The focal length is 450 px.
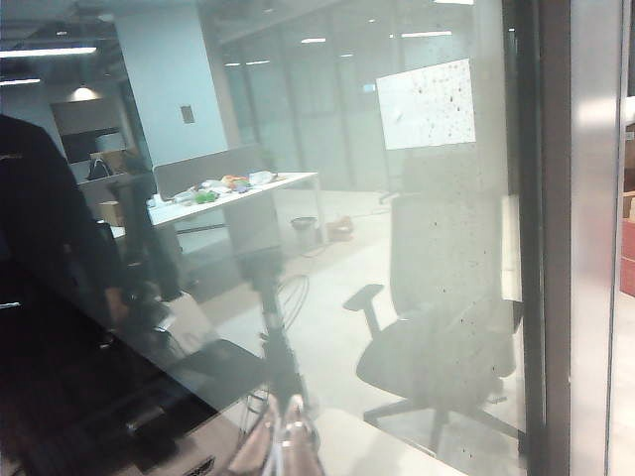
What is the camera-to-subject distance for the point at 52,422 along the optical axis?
109.0cm

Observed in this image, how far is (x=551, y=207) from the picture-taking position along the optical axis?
0.674 meters

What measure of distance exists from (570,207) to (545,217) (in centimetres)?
3.6

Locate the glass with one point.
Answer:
[327, 249]

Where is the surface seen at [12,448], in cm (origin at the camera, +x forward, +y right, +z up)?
(102.7, -71.9, -48.1)

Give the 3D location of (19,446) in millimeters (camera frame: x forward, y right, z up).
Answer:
(1029, -704, -477)

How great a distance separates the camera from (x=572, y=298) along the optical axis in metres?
0.709

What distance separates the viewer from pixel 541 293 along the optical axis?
729 mm

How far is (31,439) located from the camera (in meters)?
1.047

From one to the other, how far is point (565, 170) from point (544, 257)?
0.141m

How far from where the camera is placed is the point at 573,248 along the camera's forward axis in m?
0.685

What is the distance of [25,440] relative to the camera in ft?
3.434

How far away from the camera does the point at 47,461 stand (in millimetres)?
976
